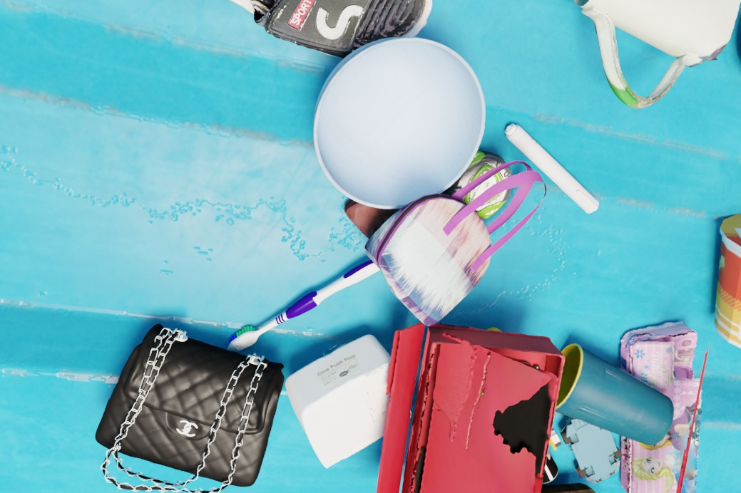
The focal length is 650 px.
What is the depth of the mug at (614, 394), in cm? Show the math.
Edges: (562, 376), (673, 416)
True size across the line of sight ~ 13.0 cm
Size in pixels = sqrt((673 - 562)**2 + (416 - 376)**2) = 118 px
Distance = focal length * true size / size in pixels = 650 * 13.0 / 118 = 71.6 cm
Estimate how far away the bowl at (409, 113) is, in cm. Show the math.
Edges: (312, 123), (485, 123)
True size across the line of sight ~ 15.2 cm
Size in pixels = 485 - 312 = 173 px
Distance = focal length * true size / size in pixels = 650 * 15.2 / 173 = 57.1 cm
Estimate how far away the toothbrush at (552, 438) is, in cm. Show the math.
Edges: (492, 326), (556, 448)
True size across the line of sight ~ 15.5 cm
Size in pixels = sqrt((556 - 492)**2 + (448 - 326)**2) = 138 px
Distance = focal length * true size / size in pixels = 650 * 15.5 / 138 = 73.0 cm
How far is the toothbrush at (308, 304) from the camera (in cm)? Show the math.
Edges: (228, 347), (373, 263)
True size across the line of sight ~ 16.6 cm
Size in pixels = sqrt((373 - 228)**2 + (347 - 263)**2) = 168 px
Distance = focal length * true size / size in pixels = 650 * 16.6 / 168 = 64.2 cm
